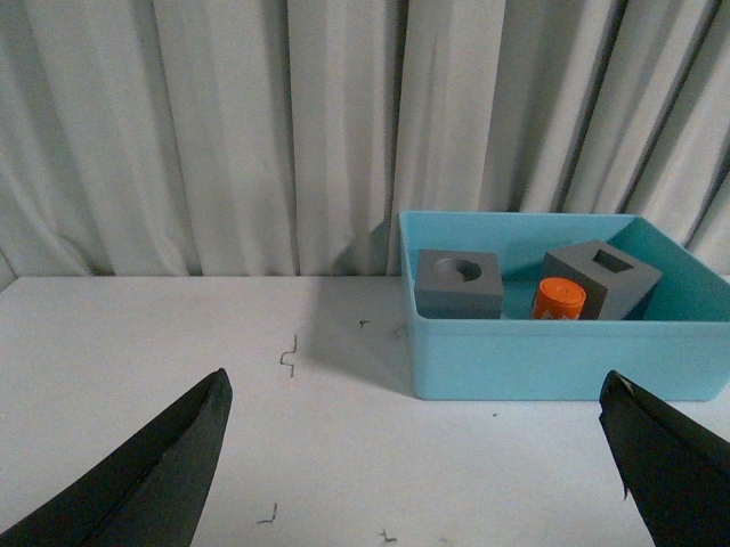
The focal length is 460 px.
Moving straight along its axis, the tool tip reaches the level of the blue box at pixel (513, 358) after 238 millimetres.
From the lens, the orange cylinder at pixel (559, 296) is about 457 millimetres away.
Depth-wise, along the approach, the cube at pixel (619, 282) lies in front of the fingers by 327 millimetres.
